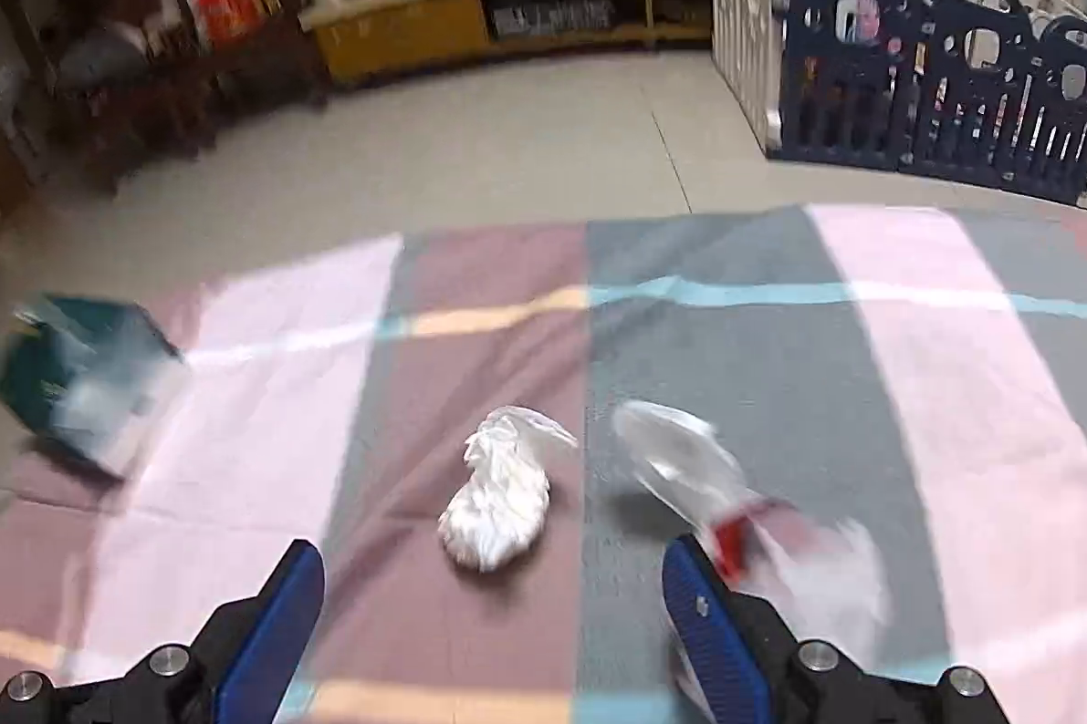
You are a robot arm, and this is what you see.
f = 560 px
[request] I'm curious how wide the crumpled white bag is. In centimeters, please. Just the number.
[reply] 3.2
